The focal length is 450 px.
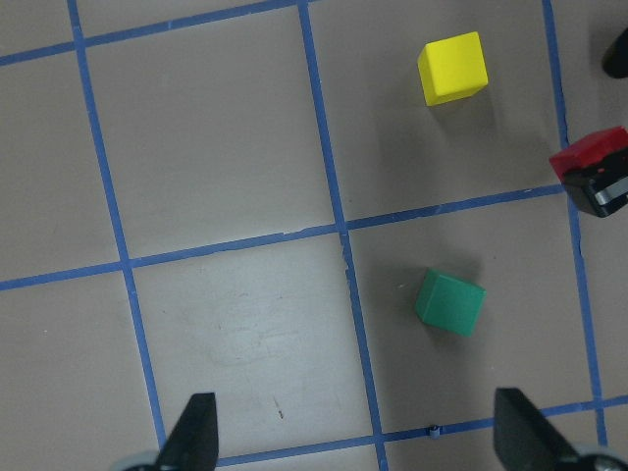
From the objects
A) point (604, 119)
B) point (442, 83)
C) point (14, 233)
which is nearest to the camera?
point (442, 83)

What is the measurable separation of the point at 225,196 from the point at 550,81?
0.354m

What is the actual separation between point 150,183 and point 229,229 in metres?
0.096

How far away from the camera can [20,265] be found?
495 mm

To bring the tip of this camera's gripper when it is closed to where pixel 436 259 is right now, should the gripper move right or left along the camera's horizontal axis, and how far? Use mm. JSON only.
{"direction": "right", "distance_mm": 113}

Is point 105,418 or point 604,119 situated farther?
point 105,418

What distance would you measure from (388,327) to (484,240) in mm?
136

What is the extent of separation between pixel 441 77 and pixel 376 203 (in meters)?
0.137

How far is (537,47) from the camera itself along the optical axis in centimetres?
45.8

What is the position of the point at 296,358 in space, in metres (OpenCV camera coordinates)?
(-0.021, 0.132, 0.494)

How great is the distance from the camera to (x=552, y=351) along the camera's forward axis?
483mm

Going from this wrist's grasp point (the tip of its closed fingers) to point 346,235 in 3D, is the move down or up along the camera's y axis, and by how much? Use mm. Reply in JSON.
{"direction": "up", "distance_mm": 59}

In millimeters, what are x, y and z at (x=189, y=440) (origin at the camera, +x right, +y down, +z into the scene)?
(-33, 52, 118)

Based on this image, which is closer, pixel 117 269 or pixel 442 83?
pixel 442 83

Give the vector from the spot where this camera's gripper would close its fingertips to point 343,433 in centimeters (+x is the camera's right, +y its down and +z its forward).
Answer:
(1.7, 15.7, 33.8)

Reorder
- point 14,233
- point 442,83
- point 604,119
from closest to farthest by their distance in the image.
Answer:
point 442,83, point 604,119, point 14,233

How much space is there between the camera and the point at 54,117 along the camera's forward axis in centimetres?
48.1

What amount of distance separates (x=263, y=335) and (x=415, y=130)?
0.269 meters

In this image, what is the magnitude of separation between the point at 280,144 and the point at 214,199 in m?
0.091

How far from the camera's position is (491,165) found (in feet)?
1.540

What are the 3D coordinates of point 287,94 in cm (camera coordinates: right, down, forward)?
(-3.1, -14.8, 47.1)

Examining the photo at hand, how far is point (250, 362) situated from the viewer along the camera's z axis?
496 millimetres

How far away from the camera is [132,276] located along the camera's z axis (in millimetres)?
492

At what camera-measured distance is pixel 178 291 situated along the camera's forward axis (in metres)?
0.492

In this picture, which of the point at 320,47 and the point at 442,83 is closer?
the point at 442,83

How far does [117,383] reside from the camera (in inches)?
19.80

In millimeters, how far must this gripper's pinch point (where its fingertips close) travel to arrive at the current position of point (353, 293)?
326
